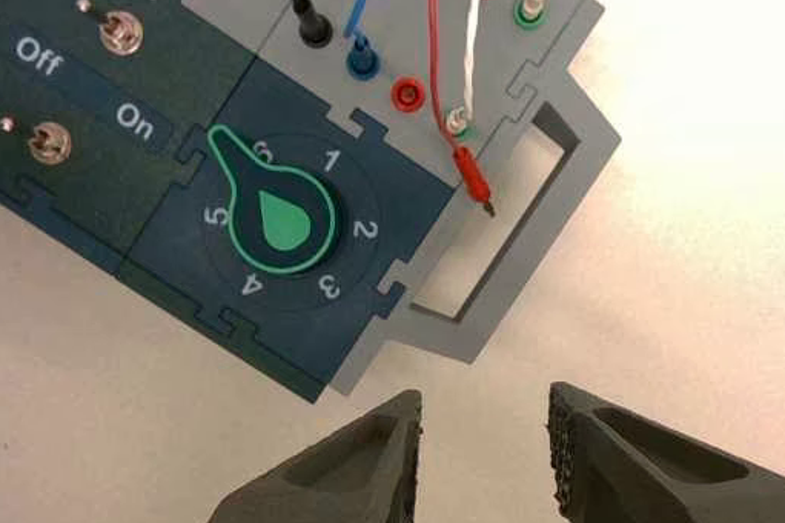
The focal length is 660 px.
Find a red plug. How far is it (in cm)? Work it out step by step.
Location: (476, 186)
Endpoints: (457, 146), (490, 214)
Apparent span = √((490 - 457)² + (214 - 146)²) = 76 px
Physical span ≈ 3.2 cm
Distance from the camera = focal length × physical span / apparent span = 660 × 3.2 / 76 = 27.8 cm
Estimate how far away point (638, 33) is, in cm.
35.5
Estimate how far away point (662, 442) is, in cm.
10.3
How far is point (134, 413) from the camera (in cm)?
35.7
